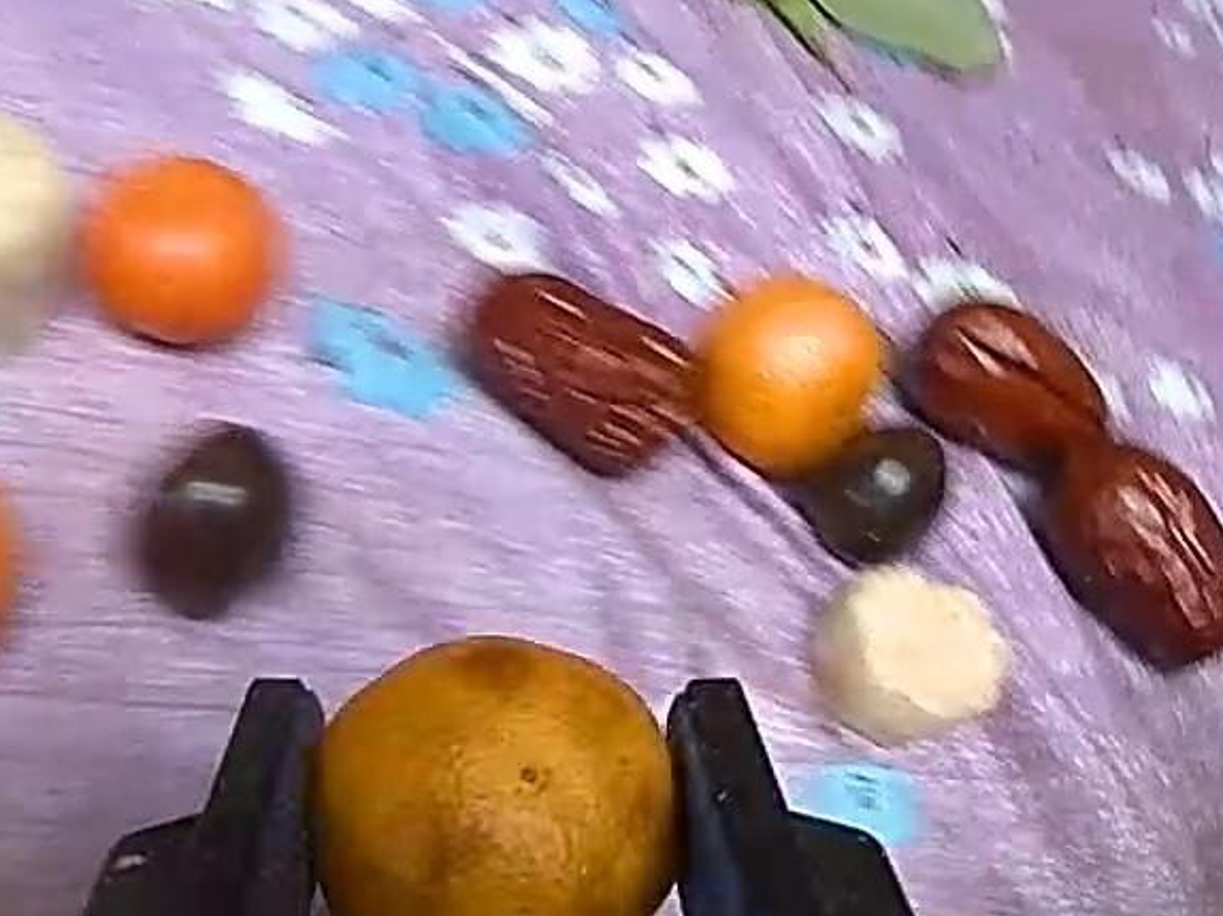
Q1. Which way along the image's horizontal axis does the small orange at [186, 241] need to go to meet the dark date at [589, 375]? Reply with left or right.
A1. Right

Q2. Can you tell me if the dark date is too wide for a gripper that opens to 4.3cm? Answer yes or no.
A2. No

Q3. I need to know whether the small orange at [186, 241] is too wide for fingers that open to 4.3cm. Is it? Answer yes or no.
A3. No

